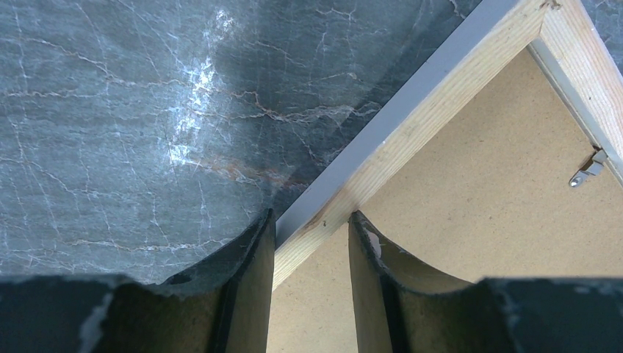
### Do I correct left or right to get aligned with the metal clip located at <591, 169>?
Right.

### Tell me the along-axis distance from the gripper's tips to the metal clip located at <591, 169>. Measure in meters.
~0.018 meters.

